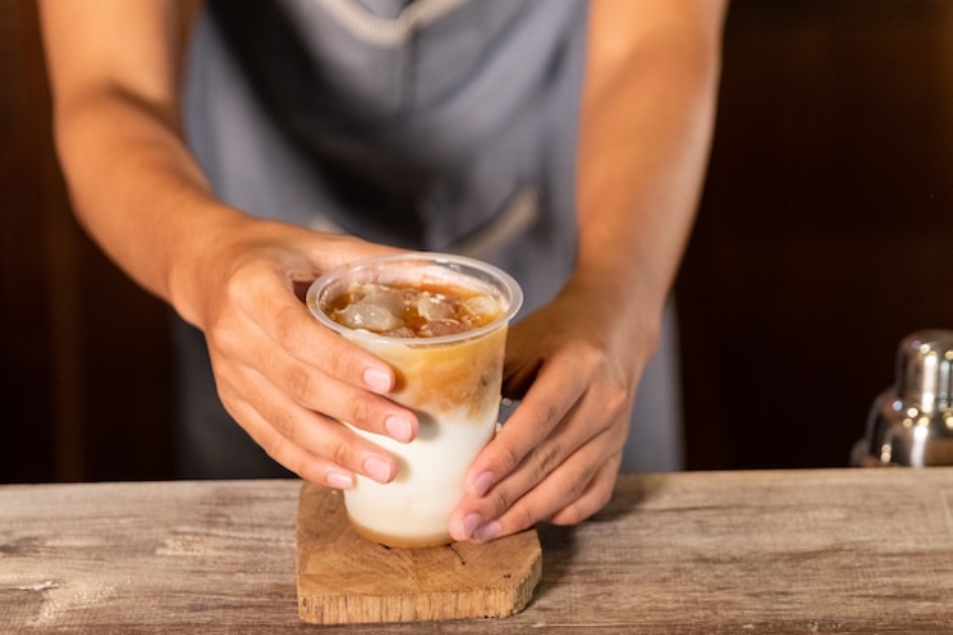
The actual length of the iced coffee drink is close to 12.5 cm.
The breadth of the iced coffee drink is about 8.7 cm.
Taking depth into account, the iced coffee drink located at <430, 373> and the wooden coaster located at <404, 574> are 9.5 cm apart.
